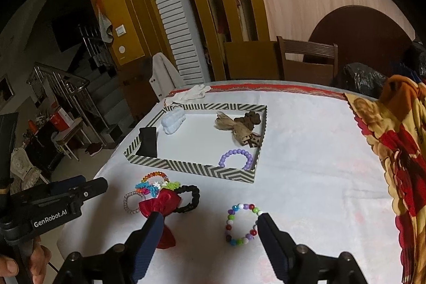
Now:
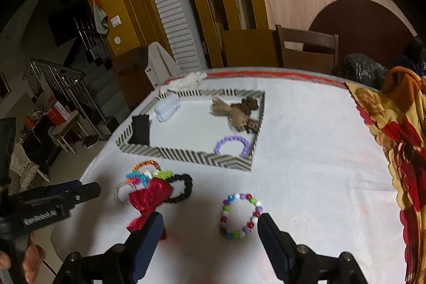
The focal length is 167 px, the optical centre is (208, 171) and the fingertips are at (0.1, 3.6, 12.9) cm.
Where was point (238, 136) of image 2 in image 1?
[241, 150]
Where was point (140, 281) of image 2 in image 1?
[141, 282]
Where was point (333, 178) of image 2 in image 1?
[331, 187]
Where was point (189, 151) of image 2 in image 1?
[196, 164]
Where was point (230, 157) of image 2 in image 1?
[234, 170]
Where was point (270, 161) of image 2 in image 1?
[272, 173]
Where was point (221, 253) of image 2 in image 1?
[225, 257]
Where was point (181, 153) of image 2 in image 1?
[188, 166]
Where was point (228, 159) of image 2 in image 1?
[232, 172]
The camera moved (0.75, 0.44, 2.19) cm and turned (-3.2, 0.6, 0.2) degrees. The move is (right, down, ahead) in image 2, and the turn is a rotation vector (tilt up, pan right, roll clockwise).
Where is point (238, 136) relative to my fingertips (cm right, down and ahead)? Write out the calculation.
In image 1: (241, 150)
Lens distortion: small
With the camera's turn undone = (241, 150) rotated by (3.2, -0.6, -0.2) degrees = (239, 140)
Disparity in y = 140 - 136 = 4 px, too small to triangulate
Depth by eye ≈ 32.0 cm
Right of the camera = (x - centre x) × depth / focal length = (238 - 208) × 32.0 / 167 = 5.7 cm
Down from the camera = (y - centre y) × depth / focal length = (136 - 171) × 32.0 / 167 = -6.7 cm
Offset = (right, down, depth) - fingertips = (5.7, -6.7, 32.0) - (0.1, 3.6, 12.9) = (5.6, -10.3, 19.1) cm
Between the fingers? no
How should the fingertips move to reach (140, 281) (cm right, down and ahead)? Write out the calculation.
In image 1: (141, 282)
Lens distortion: too large to triangulate
Depth by eye ≈ 19.8 cm
Right of the camera ≈ -10.4 cm
Down from the camera ≈ 16.8 cm
Offset = (right, down, depth) - fingertips = (-10.4, 16.8, 19.8) - (0.1, 3.6, 12.9) = (-10.5, 13.2, 6.9) cm
Between the fingers? no
